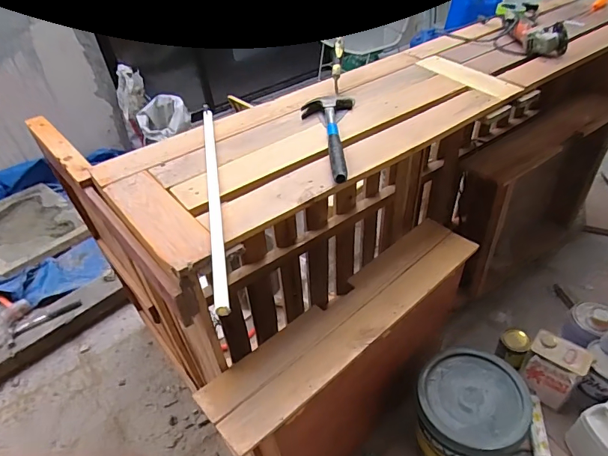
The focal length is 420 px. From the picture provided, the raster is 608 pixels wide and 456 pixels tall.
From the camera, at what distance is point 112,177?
2.978 ft

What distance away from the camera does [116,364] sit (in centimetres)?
164.4

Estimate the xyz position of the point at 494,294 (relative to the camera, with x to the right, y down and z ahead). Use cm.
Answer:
(76.8, 26.9, 166.4)

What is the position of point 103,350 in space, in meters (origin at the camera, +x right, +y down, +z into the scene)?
(-0.793, 0.491, 1.686)

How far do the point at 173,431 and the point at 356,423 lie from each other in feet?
2.086

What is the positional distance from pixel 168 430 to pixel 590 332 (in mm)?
1477

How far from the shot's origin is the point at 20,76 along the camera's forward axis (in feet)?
7.612

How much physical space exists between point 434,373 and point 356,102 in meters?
0.788

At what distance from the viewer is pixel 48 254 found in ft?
6.905

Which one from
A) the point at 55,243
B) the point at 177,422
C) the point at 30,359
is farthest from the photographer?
the point at 55,243

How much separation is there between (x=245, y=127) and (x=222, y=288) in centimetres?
51.9

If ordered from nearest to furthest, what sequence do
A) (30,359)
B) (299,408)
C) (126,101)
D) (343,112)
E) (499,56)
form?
(299,408)
(343,112)
(499,56)
(30,359)
(126,101)

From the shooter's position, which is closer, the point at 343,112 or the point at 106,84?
the point at 343,112

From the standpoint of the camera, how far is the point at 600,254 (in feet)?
5.965

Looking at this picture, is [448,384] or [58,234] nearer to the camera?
[448,384]

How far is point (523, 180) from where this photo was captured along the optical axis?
1799 mm

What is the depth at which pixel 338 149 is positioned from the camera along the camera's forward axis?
888mm

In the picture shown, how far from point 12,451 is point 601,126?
7.940ft

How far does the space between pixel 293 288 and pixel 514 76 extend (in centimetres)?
97.6

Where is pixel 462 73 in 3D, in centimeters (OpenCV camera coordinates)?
(43.7, -42.1, 118.4)

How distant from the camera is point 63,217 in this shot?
227.9 cm

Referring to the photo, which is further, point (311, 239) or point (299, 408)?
point (311, 239)

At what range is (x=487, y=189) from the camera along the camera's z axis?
1.427 meters
